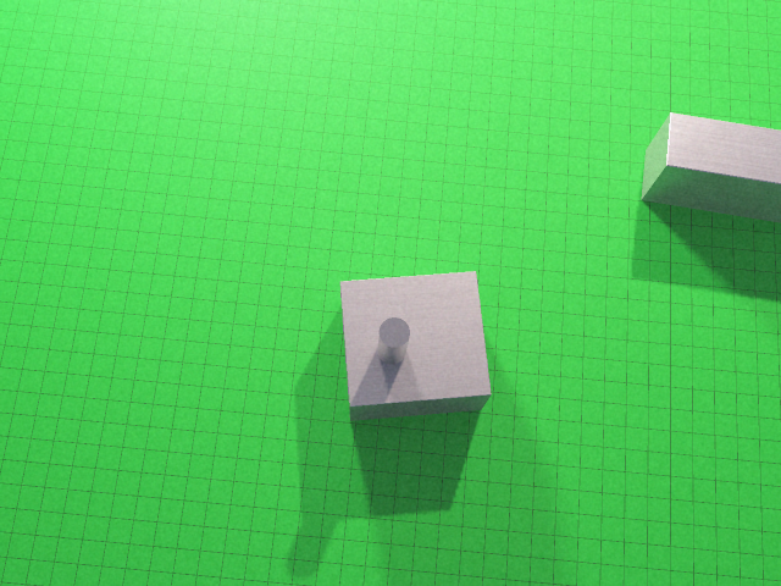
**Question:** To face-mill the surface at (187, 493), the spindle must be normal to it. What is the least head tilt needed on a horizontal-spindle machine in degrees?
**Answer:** approximately 90 deg

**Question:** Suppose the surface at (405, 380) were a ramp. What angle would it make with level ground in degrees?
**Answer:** approximately 0 deg

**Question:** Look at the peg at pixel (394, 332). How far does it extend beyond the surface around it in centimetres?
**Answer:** approximately 5.8cm

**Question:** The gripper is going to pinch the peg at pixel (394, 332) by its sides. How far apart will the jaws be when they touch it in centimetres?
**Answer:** approximately 2.4cm

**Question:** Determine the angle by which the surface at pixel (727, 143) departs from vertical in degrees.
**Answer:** approximately 90 deg

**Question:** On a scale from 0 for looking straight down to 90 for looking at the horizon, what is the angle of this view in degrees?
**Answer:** approximately 18 deg

